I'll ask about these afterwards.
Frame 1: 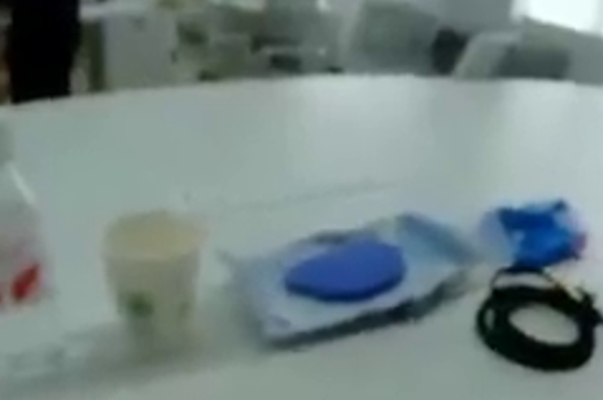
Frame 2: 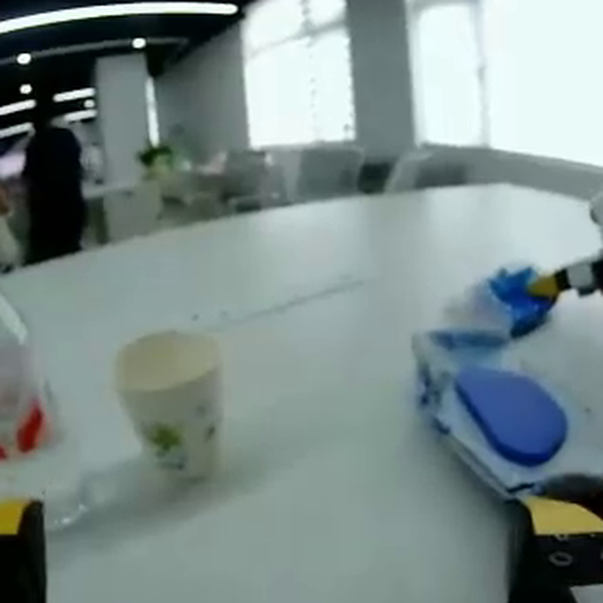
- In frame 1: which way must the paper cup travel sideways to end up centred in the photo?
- Right
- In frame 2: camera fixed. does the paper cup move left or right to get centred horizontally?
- Right
